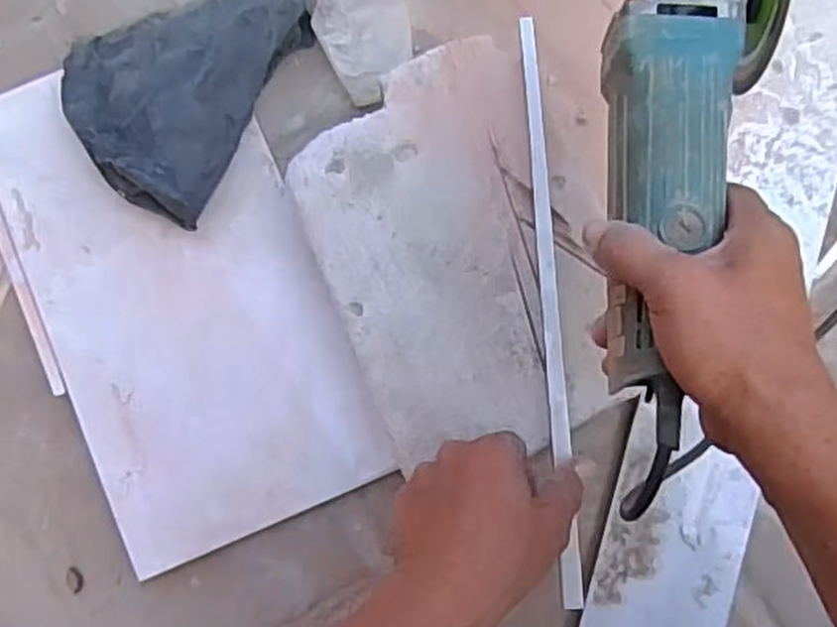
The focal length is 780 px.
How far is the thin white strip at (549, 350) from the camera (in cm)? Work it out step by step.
Endpoints: (530, 15), (573, 611)
Actual span ≈ 39.9 cm
Span in the image = sqrt((573 - 530)^2 + (611 - 15)^2) = 598 px
Depth = focal length * actual span / span in the image = 780 * 39.9 / 598 = 52.0 cm
